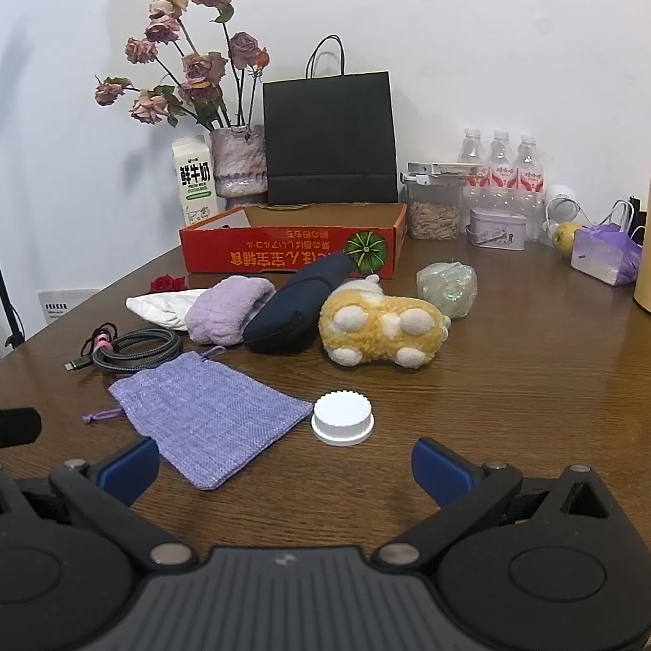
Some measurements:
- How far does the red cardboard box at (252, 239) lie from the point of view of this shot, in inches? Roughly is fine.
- Roughly 21 in.
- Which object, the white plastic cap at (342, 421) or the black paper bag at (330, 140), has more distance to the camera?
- the black paper bag
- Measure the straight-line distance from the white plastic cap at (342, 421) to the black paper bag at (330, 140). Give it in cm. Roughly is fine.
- ~60 cm
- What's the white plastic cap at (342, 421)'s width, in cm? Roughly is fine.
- My estimate is 4 cm.
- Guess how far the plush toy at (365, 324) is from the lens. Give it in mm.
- The depth is 292 mm.
